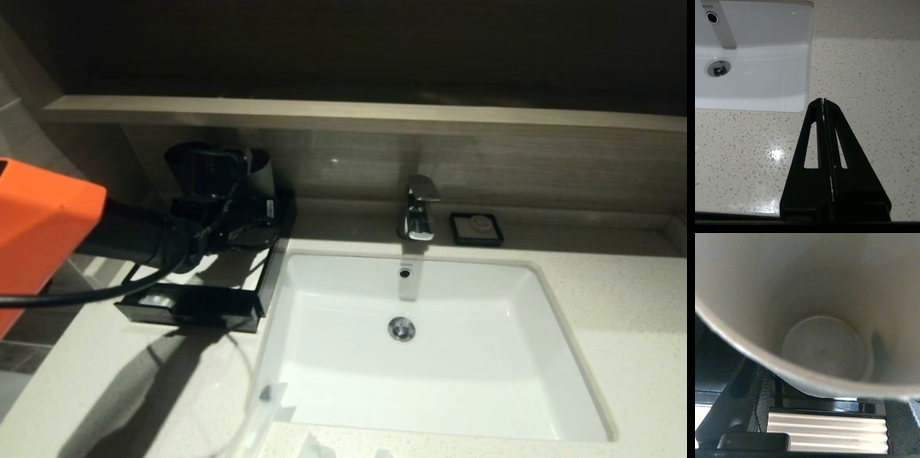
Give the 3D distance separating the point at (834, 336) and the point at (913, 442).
8.3 centimeters
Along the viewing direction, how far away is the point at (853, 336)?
14.1 centimeters
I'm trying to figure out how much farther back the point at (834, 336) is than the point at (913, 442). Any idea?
6.9 centimeters
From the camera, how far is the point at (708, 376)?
15.1 centimeters
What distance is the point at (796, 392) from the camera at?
15.3 centimeters
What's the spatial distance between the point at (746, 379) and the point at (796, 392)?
7.2 centimeters
